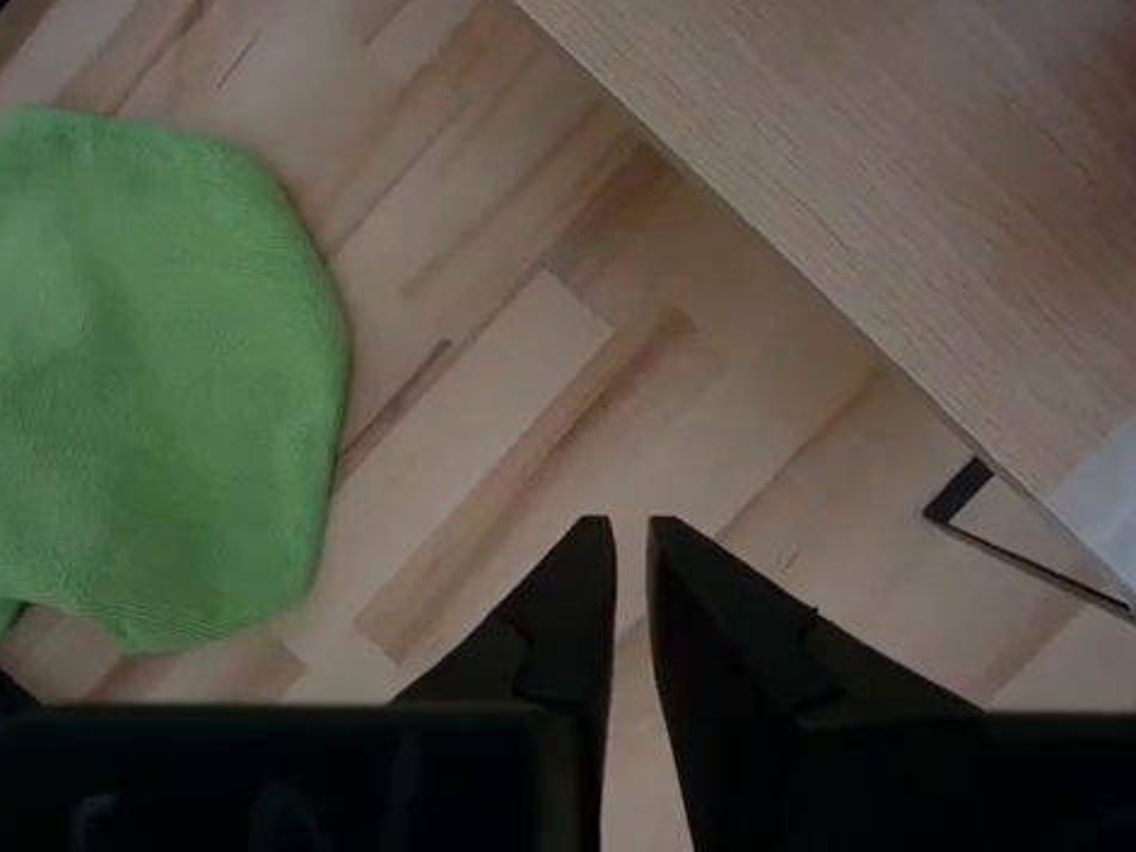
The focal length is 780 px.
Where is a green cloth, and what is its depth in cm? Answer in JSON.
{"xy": [78, 457], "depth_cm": 30.9}
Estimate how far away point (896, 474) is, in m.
0.335
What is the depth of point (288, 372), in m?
0.333
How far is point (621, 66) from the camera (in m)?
0.186
